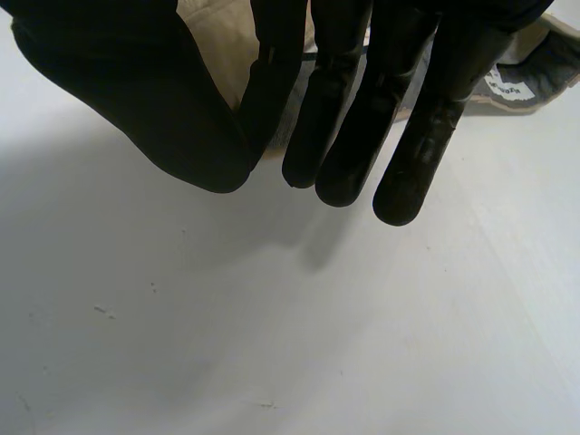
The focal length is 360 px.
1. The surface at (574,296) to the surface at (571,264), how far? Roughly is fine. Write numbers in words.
one inch
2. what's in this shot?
Black gripper fingers hang over a tan and grey fabric item lying on a pale, lightly scuffed surface.
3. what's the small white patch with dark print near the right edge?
It's a label on the fabric item.
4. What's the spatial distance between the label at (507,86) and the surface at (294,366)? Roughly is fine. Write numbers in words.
eleven inches
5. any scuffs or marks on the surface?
Yes, a few small ones.
